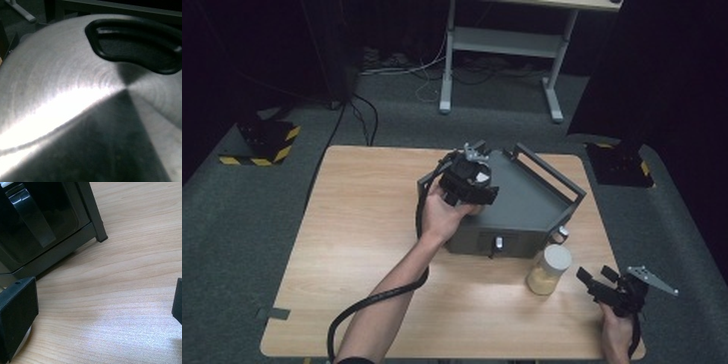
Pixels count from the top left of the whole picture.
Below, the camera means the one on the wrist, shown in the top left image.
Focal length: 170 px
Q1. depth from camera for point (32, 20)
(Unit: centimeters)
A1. Approximately 168.5 centimeters.

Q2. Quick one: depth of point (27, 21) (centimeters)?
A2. It's 167.9 centimeters away.

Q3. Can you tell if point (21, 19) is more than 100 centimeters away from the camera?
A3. yes

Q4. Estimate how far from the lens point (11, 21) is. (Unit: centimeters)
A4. 164.9 centimeters or so.

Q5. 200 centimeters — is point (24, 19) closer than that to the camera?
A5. yes

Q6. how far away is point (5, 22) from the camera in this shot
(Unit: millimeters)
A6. Point (5, 22) sits about 1617 millimeters away.

